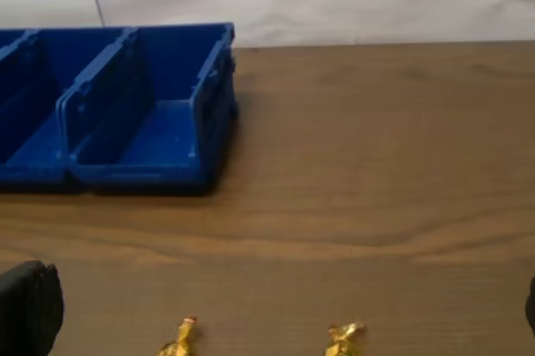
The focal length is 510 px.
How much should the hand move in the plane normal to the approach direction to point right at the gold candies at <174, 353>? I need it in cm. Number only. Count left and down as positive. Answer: (6.6, 15.7)
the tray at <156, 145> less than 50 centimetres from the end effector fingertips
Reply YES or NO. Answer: YES
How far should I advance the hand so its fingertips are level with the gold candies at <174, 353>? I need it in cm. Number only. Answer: 9.4
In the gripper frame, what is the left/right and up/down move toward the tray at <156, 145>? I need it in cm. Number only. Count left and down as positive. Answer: (13.0, 16.0)
